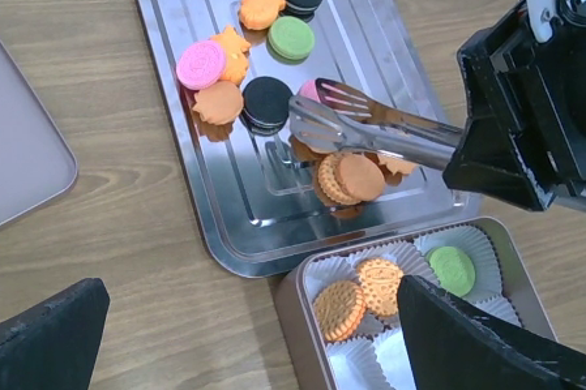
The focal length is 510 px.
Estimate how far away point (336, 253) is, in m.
0.378
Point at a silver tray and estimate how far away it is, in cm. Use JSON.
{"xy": [265, 219], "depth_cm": 41.5}
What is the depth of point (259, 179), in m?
0.426
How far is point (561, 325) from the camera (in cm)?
45.6
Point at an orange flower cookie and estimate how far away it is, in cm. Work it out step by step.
Position in the image: (261, 7)
Opposite edges: (240, 5), (285, 5)
Apparent size = 285 - 240 = 45 px
True size ≈ 4.2 cm
Distance from the camera = focal length * true size / apparent size = 510 * 4.2 / 45 = 47.6 cm
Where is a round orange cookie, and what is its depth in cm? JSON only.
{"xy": [339, 304], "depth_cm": 36.9}
